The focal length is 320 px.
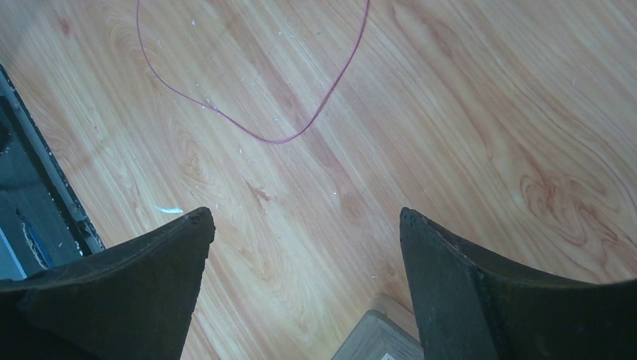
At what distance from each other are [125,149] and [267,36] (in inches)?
7.15

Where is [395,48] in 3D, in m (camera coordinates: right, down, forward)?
(0.049, -0.079, 0.195)

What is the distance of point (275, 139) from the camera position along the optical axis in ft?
0.781

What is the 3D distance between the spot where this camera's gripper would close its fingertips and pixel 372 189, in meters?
0.079

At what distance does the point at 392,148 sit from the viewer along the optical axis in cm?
20.5

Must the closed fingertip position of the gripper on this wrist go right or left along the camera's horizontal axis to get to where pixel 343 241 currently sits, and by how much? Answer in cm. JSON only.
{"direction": "right", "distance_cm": 2.6}

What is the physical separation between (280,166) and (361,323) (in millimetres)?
121

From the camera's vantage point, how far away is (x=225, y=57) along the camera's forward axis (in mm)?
244

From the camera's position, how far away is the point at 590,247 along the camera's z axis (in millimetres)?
171

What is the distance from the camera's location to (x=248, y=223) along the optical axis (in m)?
0.260

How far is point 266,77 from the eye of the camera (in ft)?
0.764

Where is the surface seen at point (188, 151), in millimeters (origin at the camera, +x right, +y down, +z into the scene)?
(-107, -23, 273)

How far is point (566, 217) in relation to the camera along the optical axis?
0.567ft

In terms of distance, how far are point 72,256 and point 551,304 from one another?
45.0 cm

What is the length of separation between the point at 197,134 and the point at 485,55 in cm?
21.5

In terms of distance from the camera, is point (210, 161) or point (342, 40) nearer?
point (342, 40)

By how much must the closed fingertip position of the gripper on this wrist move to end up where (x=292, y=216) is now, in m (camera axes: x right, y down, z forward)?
(-0.011, 0.011, 0.093)

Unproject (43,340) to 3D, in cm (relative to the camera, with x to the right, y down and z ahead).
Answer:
(-5.1, 3.1, 6.1)

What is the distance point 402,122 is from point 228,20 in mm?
149

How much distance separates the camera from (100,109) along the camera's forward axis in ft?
1.020

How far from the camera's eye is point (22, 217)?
388 mm

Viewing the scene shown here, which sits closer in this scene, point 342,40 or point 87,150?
point 342,40

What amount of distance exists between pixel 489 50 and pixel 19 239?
0.534m

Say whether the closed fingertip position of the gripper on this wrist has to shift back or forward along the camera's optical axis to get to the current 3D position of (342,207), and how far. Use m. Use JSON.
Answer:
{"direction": "forward", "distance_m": 0.076}

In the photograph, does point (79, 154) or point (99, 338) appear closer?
point (99, 338)

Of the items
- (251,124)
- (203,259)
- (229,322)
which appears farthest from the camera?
(229,322)

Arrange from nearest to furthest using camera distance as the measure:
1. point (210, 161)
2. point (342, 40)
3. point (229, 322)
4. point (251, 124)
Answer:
1. point (342, 40)
2. point (251, 124)
3. point (210, 161)
4. point (229, 322)
